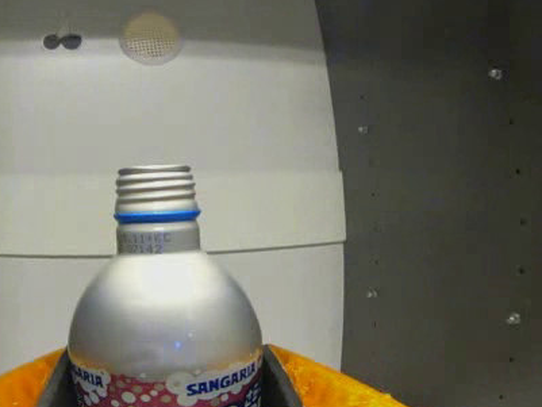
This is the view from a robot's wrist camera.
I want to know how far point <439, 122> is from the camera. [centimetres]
27.3 centimetres, roughly.
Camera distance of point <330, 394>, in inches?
About 4.6 inches from the camera.
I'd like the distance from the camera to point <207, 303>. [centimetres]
I'd say 11.7 centimetres.
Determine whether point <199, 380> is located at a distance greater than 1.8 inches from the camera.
Yes
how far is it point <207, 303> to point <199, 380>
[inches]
Somewhere around 1.0 inches.
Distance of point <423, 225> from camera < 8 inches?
No
